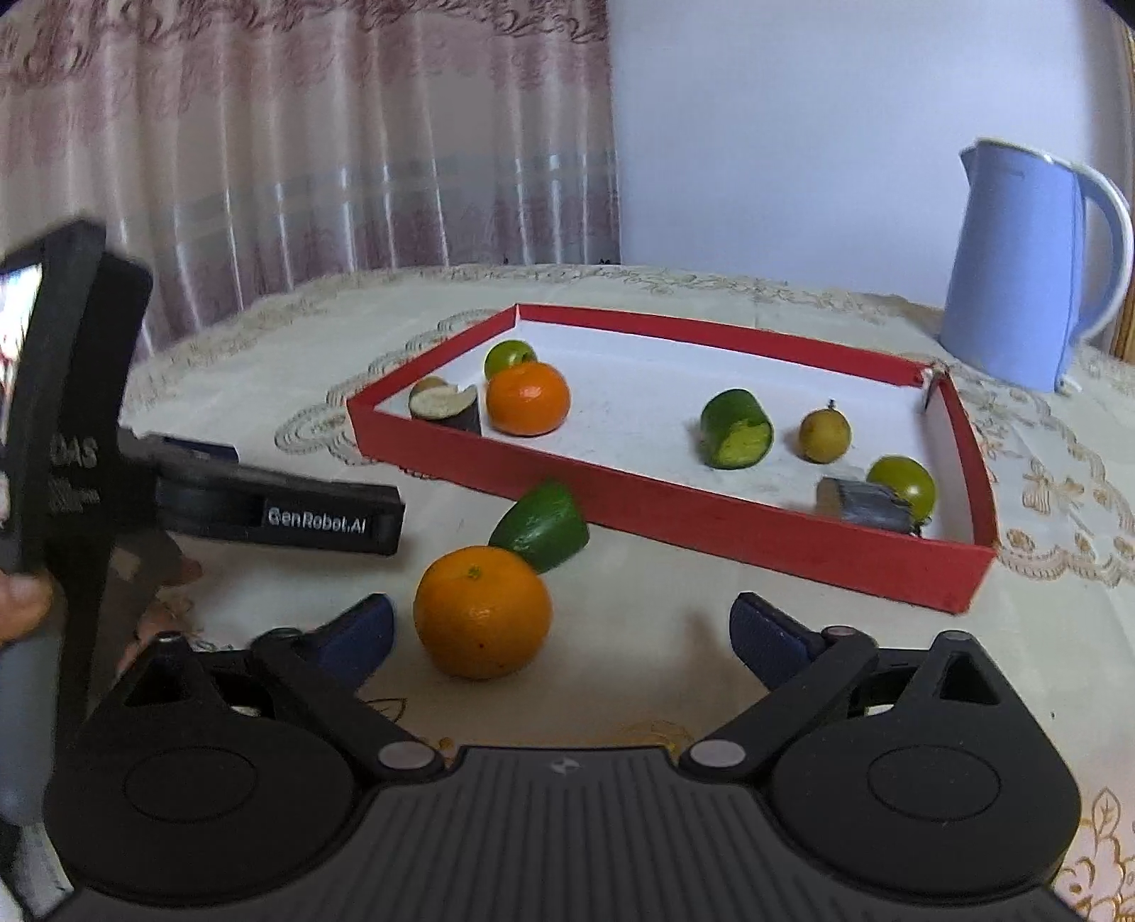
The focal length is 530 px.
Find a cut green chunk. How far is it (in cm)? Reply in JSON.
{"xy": [735, 424], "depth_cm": 24.1}
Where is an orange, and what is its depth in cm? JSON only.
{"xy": [482, 606], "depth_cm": 14.9}
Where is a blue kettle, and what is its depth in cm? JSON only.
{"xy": [999, 312], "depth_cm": 34.8}
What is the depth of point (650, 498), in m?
0.201
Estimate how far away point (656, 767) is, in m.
0.054
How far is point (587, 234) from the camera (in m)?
1.318
